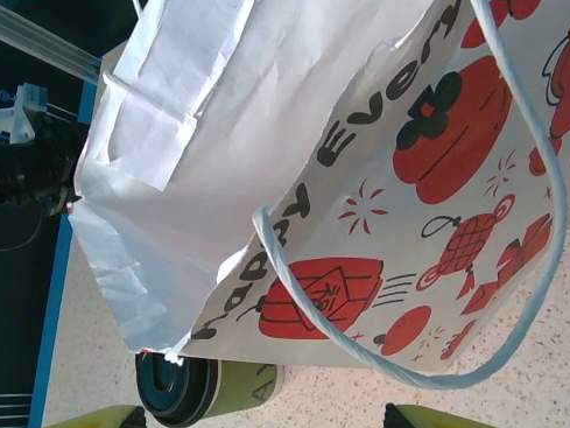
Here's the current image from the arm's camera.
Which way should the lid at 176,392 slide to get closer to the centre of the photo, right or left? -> right
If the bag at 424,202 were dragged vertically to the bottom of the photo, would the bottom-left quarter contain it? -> no
